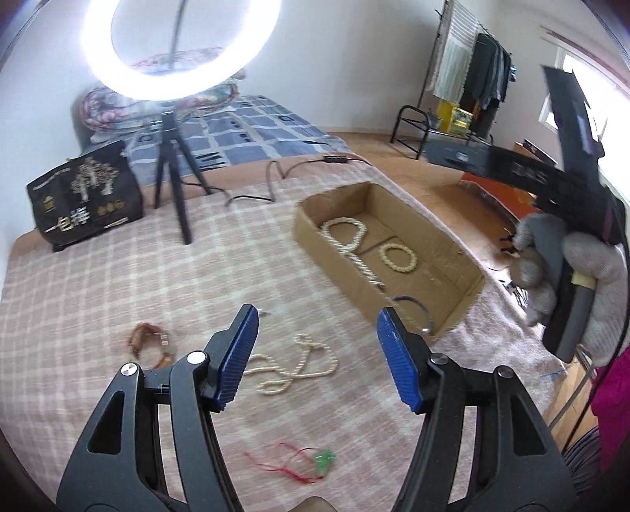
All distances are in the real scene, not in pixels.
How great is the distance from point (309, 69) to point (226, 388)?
5.916 ft

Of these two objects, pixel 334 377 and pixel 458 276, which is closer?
pixel 334 377

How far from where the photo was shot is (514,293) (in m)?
0.796

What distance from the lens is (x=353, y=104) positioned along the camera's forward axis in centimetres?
169.0

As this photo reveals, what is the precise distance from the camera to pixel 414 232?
0.377 m

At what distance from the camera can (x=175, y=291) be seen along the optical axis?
0.271 meters

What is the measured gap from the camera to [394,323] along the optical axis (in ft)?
0.319

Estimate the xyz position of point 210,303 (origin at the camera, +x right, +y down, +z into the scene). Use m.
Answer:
(-0.128, 0.067, 0.271)

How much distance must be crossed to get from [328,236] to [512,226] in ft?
5.149

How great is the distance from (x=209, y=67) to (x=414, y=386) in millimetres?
363

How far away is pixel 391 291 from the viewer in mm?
317

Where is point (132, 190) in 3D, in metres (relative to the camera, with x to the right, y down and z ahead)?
(-0.313, -0.098, 0.320)

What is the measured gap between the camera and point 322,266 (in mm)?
328

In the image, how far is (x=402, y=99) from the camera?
182.1 cm

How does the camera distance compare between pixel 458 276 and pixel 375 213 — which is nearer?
pixel 458 276

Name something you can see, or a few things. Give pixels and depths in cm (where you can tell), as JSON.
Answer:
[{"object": "green pendant", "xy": [323, 462]}, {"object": "cardboard box", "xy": [315, 240], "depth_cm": 31.1}, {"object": "tripod", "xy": [173, 158], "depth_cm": 29.4}, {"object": "dark bangle", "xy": [414, 311]}, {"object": "loose pearl necklace", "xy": [295, 366]}, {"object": "bead bracelet", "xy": [398, 258]}]

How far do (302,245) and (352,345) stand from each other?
0.522ft

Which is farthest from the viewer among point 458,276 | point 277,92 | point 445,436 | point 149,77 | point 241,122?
point 277,92
